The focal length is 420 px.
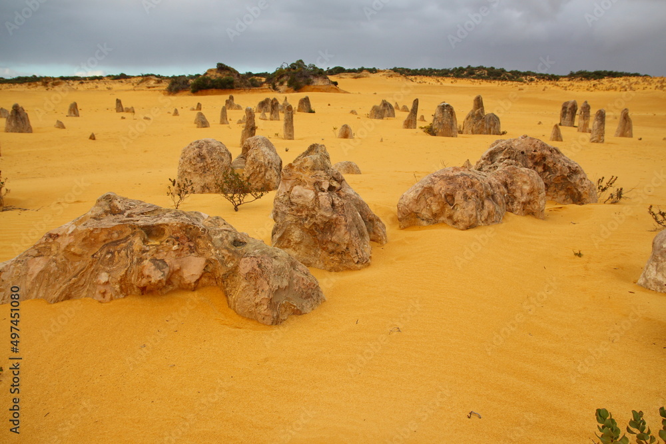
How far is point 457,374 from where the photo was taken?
3.03 m

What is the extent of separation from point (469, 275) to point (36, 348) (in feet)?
12.9

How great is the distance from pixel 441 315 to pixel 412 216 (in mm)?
2612

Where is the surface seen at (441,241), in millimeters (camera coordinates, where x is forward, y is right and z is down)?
(5332, 1371, 252)

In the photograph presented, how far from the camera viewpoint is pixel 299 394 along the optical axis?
2809mm

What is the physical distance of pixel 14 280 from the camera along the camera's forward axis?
354 cm

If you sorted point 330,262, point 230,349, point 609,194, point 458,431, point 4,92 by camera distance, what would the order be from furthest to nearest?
point 4,92 > point 609,194 > point 330,262 > point 230,349 > point 458,431

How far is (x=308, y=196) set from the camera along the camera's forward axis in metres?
4.88

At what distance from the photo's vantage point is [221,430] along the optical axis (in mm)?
2521

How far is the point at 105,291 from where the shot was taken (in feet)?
11.8

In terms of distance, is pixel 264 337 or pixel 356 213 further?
pixel 356 213

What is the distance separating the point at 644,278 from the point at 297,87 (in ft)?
132

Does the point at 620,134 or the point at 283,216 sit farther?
the point at 620,134

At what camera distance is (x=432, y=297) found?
4.09 meters

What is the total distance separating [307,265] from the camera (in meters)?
4.85

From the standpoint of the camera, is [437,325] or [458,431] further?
[437,325]

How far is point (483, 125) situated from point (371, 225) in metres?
17.5

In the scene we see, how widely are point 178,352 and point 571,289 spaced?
3775 mm

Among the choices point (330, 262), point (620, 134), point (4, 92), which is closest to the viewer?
point (330, 262)

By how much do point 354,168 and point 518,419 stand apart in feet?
29.6

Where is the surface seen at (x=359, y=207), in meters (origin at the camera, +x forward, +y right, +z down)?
(5.51, 0.35, -0.19)

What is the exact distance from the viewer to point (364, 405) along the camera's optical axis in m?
2.73

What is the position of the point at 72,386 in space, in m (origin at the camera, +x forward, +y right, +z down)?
(2.79, -1.71, 1.08)
